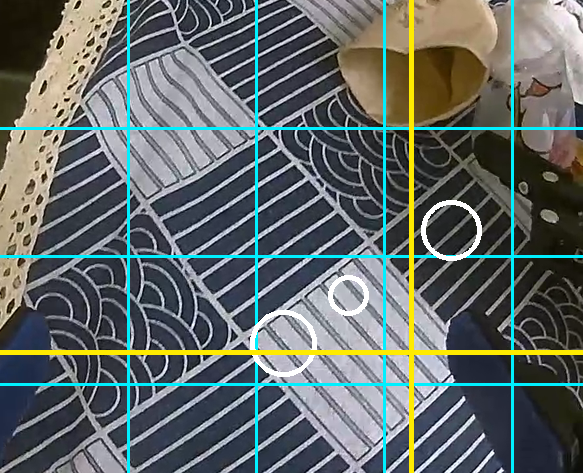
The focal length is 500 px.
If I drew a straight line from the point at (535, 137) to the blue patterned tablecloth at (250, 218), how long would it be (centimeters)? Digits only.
14.1

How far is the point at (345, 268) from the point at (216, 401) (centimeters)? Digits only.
8.4

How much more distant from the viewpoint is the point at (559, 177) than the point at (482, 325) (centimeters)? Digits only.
7.8

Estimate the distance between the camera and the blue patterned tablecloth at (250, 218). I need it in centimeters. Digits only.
23.3

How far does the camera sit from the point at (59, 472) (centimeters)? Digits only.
17.6

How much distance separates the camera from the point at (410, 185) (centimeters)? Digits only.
25.1

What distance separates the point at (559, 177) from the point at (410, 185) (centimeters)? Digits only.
8.4

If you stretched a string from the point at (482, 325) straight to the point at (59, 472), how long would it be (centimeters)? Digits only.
17.5

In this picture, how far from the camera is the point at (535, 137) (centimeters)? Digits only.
21.1

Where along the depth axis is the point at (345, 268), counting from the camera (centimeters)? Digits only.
23.1

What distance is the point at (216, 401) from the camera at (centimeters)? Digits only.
20.2

